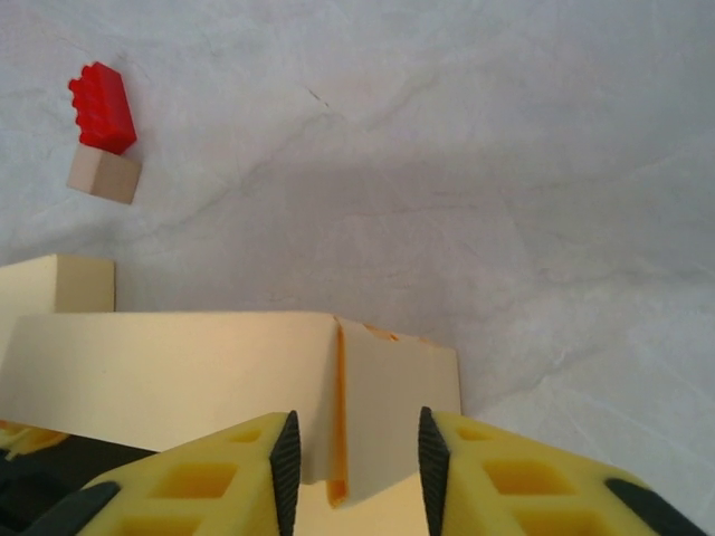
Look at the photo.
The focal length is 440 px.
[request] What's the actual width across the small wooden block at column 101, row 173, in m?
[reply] 0.028 m
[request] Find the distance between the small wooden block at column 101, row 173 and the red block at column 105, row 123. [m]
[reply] 0.041 m
